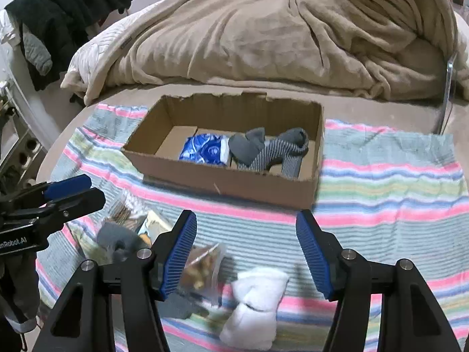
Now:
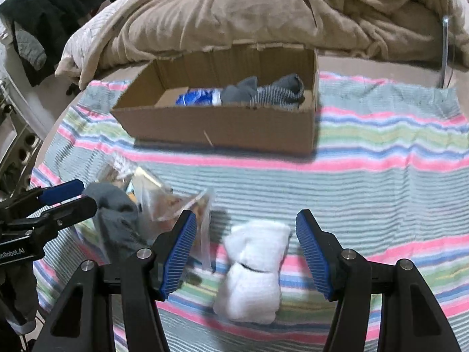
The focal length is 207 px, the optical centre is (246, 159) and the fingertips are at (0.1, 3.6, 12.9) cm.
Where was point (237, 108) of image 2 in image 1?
[247, 172]
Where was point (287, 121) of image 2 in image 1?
[291, 187]
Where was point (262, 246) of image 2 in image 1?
[264, 292]
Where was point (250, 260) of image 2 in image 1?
[254, 302]
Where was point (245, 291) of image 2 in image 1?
[248, 325]
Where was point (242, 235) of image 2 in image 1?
[247, 282]
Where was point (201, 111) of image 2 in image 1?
[213, 169]
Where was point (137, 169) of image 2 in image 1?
[149, 212]
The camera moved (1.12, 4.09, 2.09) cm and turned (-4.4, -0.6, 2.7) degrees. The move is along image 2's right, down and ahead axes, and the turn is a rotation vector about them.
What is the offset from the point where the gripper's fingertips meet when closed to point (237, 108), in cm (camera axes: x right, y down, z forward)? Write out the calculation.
In image 1: (247, 172)
Lens distortion: small
Corrected for the turn = (247, 172) rotated by (4.4, 0.6, -2.7) degrees = (249, 156)
Parallax in y = 156 - 108 = 48 px
Pixels from centre = 156 - 159 = -3 px
Depth = (focal length * move down - pixels from centre * move ahead) / parallax = (207 * 4.09 - (-3) * 2.09) / 48 = (846.63 - (-6.27)) / 48 = 852.9 / 48 = 17.8 cm
Right of the camera = (x - centre x) * depth / focal length = (237 - 246) * 17.8 / 207 = -0.8 cm
Down from the camera = (y - centre y) * depth / focal length = (108 - 159) * 17.8 / 207 = -4.4 cm
From the fingertips = (right, down, depth) - fingertips = (-0.8, -4.4, 17.8) - (0.1, 3.6, 12.9) = (-0.9, -8.0, 4.9) cm
Between the fingers? no
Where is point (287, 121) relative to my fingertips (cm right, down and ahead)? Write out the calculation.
In image 1: (291, 187)
Lens distortion: small
Corrected for the turn = (291, 187) rotated by (4.4, 0.6, -2.7) degrees = (294, 169)
Parallax in y = 169 - 121 = 48 px
Pixels from centre = 169 - 159 = 10 px
Depth = (focal length * move down - pixels from centre * move ahead) / parallax = (207 * 4.09 - 10 * 2.09) / 48 = (846.63 - 20.9) / 48 = 825.73 / 48 = 17.2 cm
Right of the camera = (x - centre x) * depth / focal length = (287 - 246) * 17.2 / 207 = 3.4 cm
Down from the camera = (y - centre y) * depth / focal length = (121 - 159) * 17.2 / 207 = -3.2 cm
From the fingertips = (right, down, depth) - fingertips = (3.4, -3.2, 17.2) - (0.1, 3.6, 12.9) = (3.3, -6.8, 4.3) cm
Between the fingers? no
